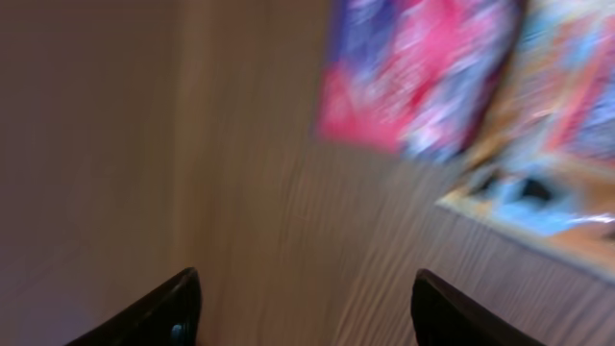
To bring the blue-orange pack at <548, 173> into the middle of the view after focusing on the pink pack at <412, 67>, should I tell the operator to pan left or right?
right

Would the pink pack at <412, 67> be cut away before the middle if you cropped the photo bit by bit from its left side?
no

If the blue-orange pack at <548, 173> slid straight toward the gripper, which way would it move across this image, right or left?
left

